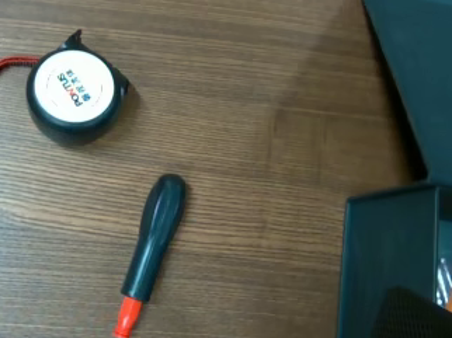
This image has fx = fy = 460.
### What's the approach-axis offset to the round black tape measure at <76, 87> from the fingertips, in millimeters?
174

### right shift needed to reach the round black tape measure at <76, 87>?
no

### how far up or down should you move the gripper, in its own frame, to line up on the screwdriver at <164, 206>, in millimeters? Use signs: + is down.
77

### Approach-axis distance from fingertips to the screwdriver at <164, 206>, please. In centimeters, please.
15.5

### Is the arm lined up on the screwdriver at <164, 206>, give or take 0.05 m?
no

